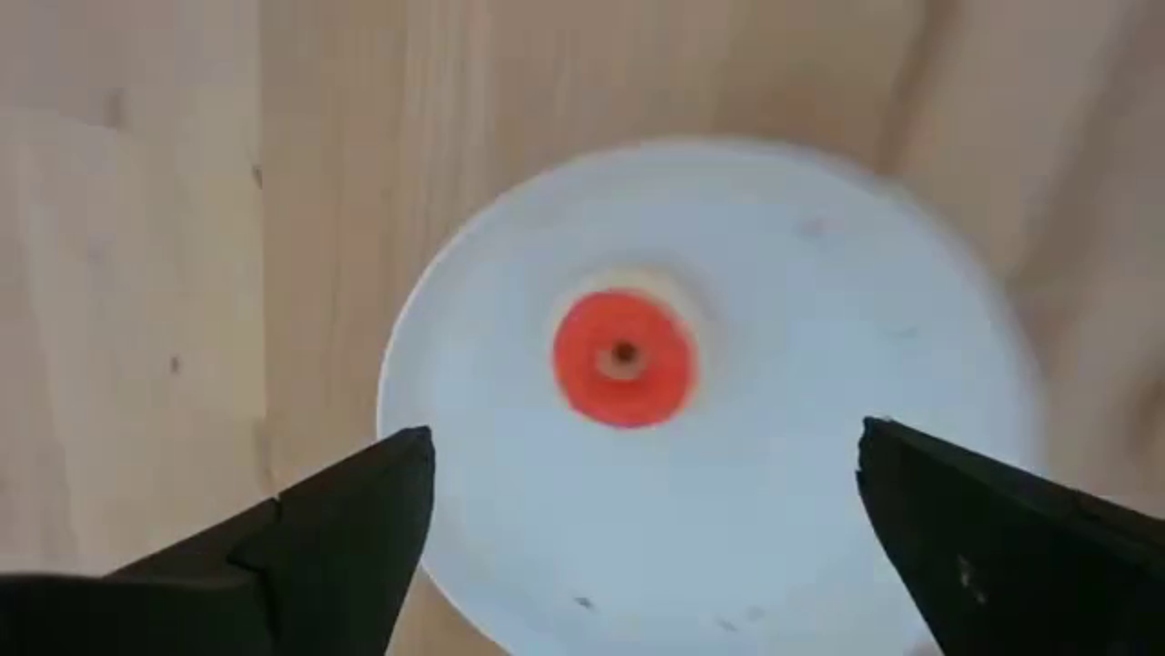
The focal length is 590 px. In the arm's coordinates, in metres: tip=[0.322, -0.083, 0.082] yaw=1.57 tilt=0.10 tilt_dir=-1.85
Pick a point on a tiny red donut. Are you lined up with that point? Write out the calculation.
Tiny red donut: pixel (621, 358)
Where the gripper would land: (644, 334)
Gap right in the picture ≈ -0.007 m
Gap up in the picture ≈ -0.008 m
Picture right, in the arm's axes = (cos(yaw), sin(yaw)) = (cos(1.57), sin(1.57)) = (0.001, 1.000)
Picture up, in the arm's axes = (-sin(yaw), cos(yaw)) = (-1.000, 0.001)
Move = gap right × picture right + gap up × picture up = -0.007 × (0.001, 1.000) + (-0.008) × (-1.000, 0.001) = (0.008, -0.007) m
Goal = tip + move = (0.322, -0.083) + (0.008, -0.007) = (0.330, -0.090) m
Distance to move = √(0.008² + (-0.007)²) = 0.011 m
Lined up (within 0.02 m)? 0.011 < 0.02, so yes
